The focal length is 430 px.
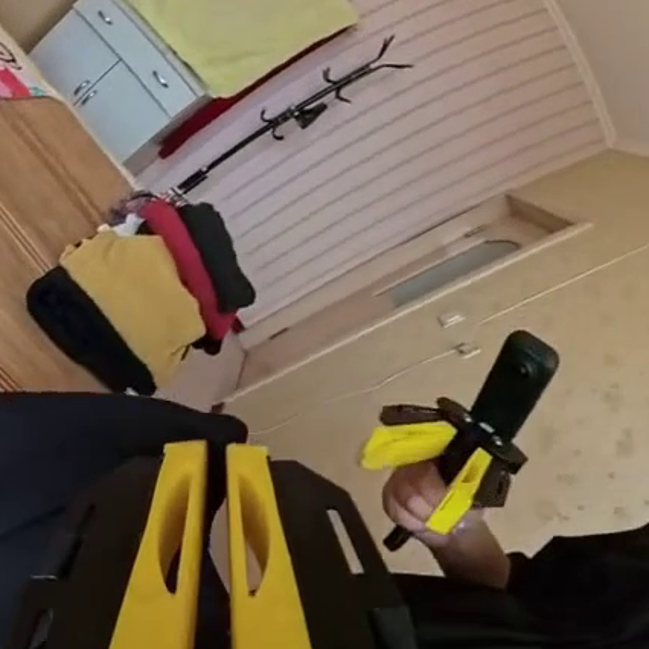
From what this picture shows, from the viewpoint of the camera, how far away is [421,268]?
3.447 metres

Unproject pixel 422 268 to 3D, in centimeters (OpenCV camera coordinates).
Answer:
(77.0, -45.0, 343.2)

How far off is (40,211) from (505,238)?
298.4cm

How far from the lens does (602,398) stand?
1.409 meters

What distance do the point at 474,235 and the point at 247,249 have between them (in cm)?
177.8

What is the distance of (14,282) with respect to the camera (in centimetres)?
81.3

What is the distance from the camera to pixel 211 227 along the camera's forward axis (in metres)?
1.207

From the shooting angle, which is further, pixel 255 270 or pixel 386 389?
pixel 255 270

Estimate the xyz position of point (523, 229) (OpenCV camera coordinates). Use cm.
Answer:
(146.7, -75.4, 310.4)

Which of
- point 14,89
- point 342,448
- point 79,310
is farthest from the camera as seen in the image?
point 342,448

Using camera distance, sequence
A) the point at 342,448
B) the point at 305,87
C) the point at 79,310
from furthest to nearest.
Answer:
the point at 305,87 > the point at 342,448 > the point at 79,310

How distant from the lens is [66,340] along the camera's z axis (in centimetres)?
84.4

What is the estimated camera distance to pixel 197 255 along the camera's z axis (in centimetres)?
115.1

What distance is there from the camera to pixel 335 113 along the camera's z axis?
117.32 inches

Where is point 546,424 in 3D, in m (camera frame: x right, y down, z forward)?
(0.803, 0.301, 1.437)

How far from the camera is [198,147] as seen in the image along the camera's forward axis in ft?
9.529

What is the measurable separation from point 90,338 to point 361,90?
2.777 meters

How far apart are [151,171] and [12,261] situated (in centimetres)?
234.7

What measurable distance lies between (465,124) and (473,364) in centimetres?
206.4

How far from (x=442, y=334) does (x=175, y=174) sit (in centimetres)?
211.0

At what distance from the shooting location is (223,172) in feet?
10.019

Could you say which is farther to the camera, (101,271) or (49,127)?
(49,127)
